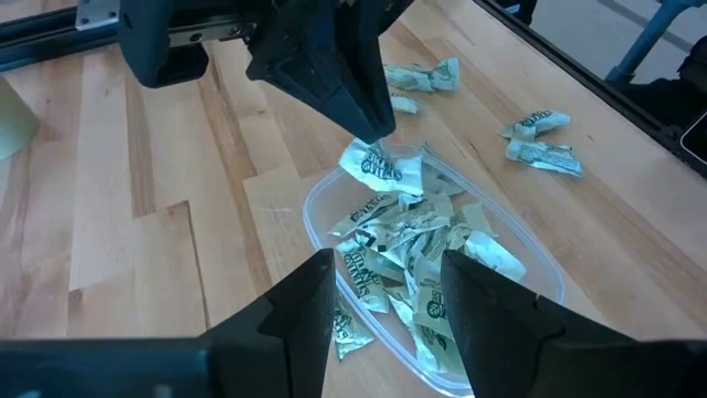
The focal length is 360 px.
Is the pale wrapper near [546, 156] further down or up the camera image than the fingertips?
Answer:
The pale wrapper near [546, 156] is further up in the camera image.
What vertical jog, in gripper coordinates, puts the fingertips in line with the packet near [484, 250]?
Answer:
The gripper should go 32 mm down.
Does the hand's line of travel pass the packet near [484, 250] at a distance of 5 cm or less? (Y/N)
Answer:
N
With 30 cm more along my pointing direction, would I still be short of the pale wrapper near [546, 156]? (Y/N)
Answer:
N
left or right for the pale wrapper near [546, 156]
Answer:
Should be right.
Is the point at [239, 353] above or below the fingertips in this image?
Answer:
The point at [239, 353] appears below the fingertips in the image.
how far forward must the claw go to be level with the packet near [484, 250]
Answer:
I'd say 71 mm.
